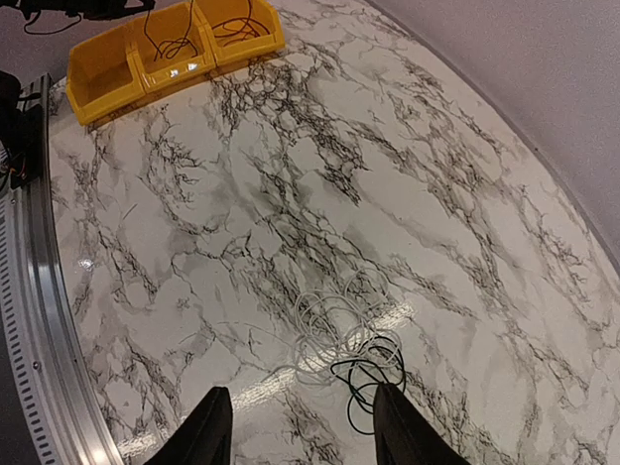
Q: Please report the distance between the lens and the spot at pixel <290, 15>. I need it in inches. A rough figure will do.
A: 24
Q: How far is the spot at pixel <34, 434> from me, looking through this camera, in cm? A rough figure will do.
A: 27
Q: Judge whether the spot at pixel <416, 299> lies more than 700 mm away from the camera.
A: No
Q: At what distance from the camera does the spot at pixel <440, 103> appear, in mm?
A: 500
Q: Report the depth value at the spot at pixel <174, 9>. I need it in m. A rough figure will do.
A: 0.50
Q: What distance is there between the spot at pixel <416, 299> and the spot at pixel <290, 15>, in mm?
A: 590
